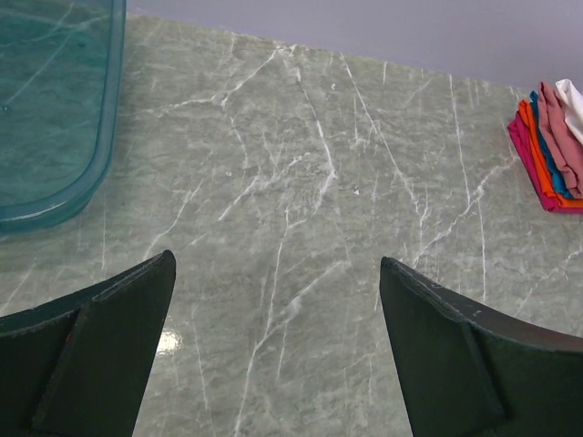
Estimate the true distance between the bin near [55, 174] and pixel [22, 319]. 36.7cm
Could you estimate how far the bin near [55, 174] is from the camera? 38.3cm
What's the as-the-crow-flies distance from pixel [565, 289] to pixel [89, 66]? 74.8cm
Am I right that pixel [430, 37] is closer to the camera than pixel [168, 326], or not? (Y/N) N
